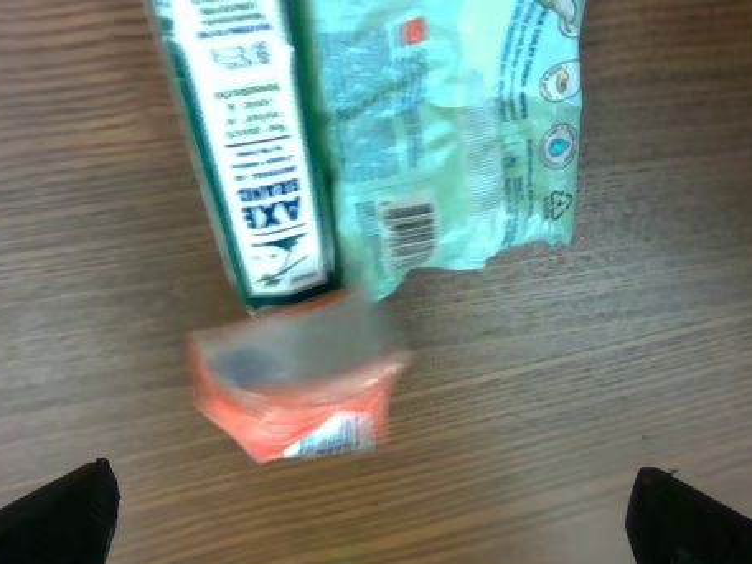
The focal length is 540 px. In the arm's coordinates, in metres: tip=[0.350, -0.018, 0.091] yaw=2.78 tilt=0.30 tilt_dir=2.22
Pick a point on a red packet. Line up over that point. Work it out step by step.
Red packet: at (299, 370)
Where the gripper would land: (309, 283)
Gap right in the picture ≈ -0.007 m
Gap up in the picture ≈ -0.016 m
Picture right, in the arm's axes = (cos(yaw), sin(yaw)) = (cos(2.78), sin(2.78)) = (-0.935, 0.354)
Picture up, in the arm's axes = (-sin(yaw), cos(yaw)) = (-0.354, -0.935)
Move = gap right × picture right + gap up × picture up = -0.007 × (-0.935, 0.354) + (-0.016) × (-0.354, -0.935) = (0.012, 0.012) m
Goal = tip + move = (0.350, -0.018) + (0.012, 0.012) = (0.362, -0.006) m
Distance to move = √(0.012² + 0.012²) = 0.017 m
Lined up before the move (within 0.02 m)? 0.017 < 0.02, so yes
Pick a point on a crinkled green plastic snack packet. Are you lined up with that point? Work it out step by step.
Crinkled green plastic snack packet: at (449, 89)
Where the gripper would land: (309, 283)
Gap right in the picture ≈ 0.039 m
Gap up in the picture ≈ 0.050 m
Picture right, in the arm's axes = (cos(yaw), sin(yaw)) = (cos(2.78), sin(2.78)) = (-0.935, 0.354)
Picture up, in the arm's axes = (-sin(yaw), cos(yaw)) = (-0.354, -0.935)
Move = gap right × picture right + gap up × picture up = 0.039 × (-0.935, 0.354) + 0.050 × (-0.354, -0.935) = (-0.054, -0.033) m
Goal = tip + move = (0.350, -0.018) + (-0.054, -0.033) = (0.296, -0.051) m
Distance to move = √((-0.054)² + (-0.033)²) = 0.063 m
Lined up (within 0.02 m)? 0.063 ≥ 0.02, so no
